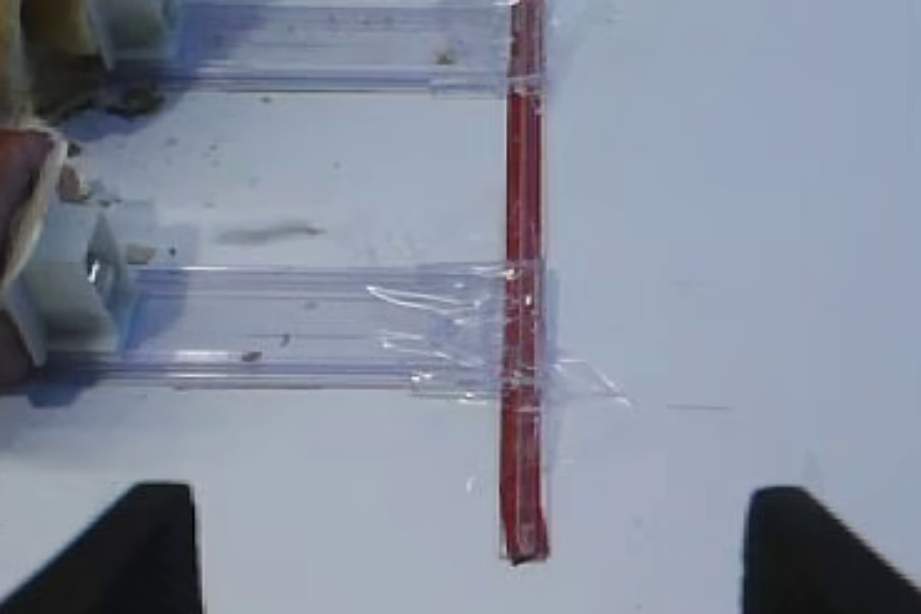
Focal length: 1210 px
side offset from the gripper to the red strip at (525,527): Right: 1.4 cm.
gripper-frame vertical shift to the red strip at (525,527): Down: 10.2 cm.
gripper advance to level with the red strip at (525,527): 15.4 cm.
